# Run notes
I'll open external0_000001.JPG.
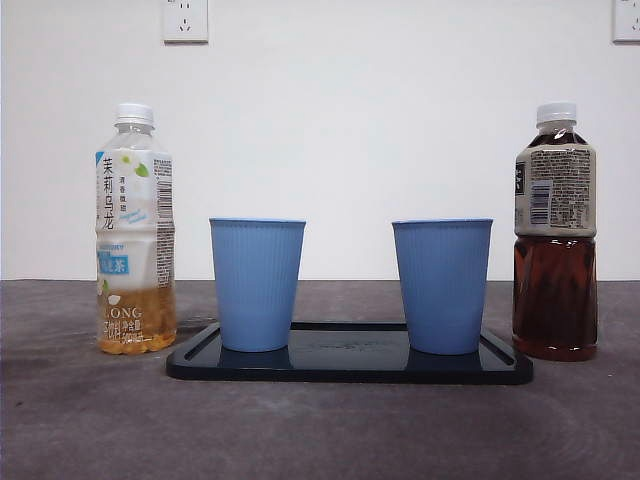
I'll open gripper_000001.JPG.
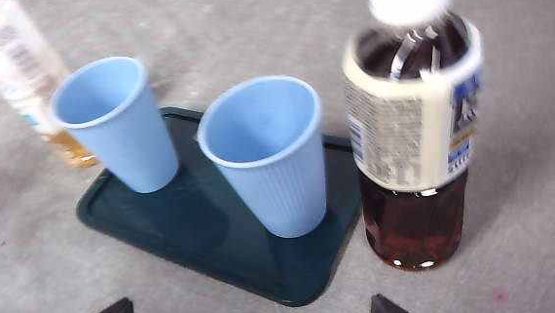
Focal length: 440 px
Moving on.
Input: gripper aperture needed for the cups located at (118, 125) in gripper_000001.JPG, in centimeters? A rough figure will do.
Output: 7 cm
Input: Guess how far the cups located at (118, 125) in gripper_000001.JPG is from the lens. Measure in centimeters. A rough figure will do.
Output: 34 cm
